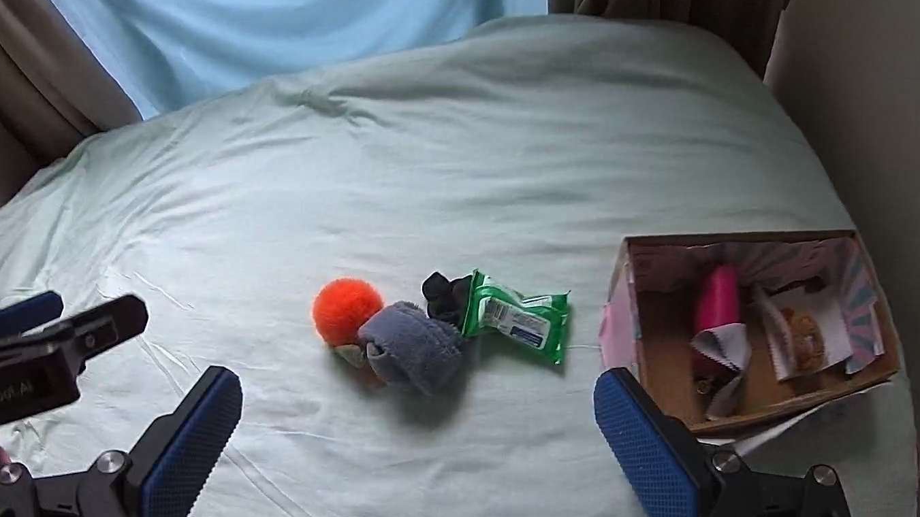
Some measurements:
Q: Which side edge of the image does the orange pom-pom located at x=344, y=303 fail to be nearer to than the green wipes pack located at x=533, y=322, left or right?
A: right
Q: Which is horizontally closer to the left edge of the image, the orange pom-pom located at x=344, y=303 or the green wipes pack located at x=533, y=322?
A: the orange pom-pom
